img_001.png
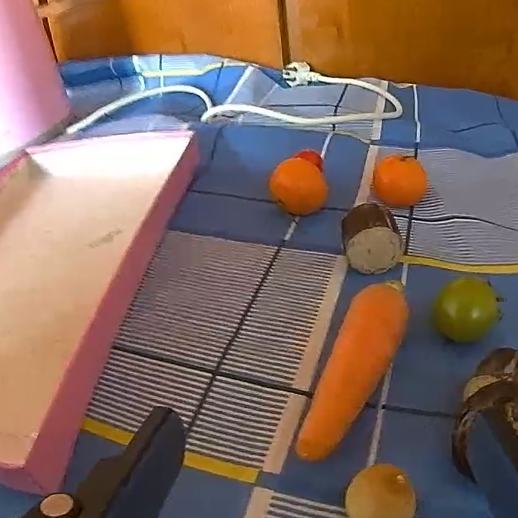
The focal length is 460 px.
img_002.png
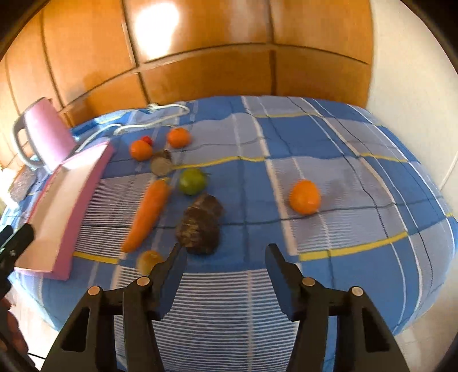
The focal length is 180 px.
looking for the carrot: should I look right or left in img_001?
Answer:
right
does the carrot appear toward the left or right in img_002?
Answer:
left
